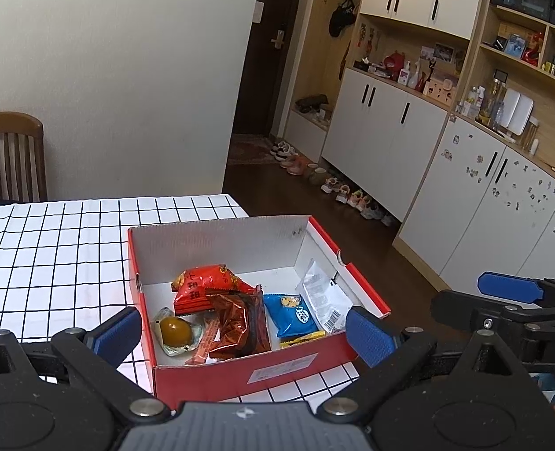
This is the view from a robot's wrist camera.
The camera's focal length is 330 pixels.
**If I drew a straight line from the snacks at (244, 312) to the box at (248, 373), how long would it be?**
6.6 cm.

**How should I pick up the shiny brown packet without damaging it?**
Grip it gently, without crushing it.

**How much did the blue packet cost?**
Can't tell from the photo.

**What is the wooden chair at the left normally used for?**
It's normally used for sitting on.

